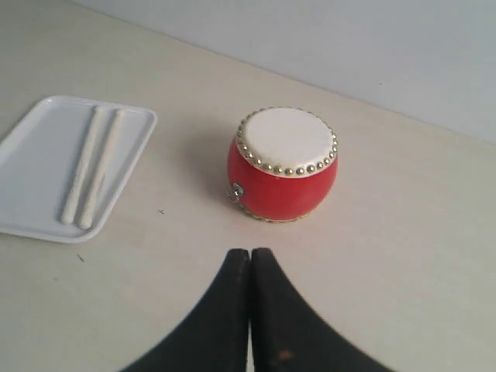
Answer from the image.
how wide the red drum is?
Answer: Looks like 12.7 cm.
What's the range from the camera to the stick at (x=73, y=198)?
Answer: Approximately 49.1 cm.
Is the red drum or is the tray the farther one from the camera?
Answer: I think the tray.
